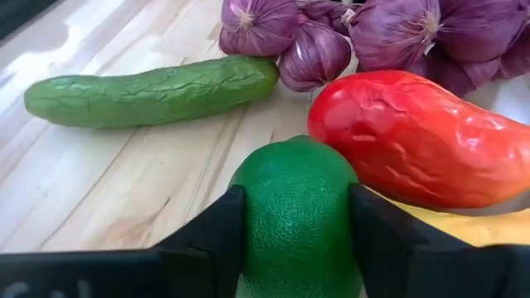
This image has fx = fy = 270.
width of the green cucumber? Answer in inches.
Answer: 1.4 inches
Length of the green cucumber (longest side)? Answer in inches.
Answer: 6.4 inches
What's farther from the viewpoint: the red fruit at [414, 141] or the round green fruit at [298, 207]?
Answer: The red fruit
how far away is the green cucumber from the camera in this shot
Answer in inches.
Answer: 6.8 inches
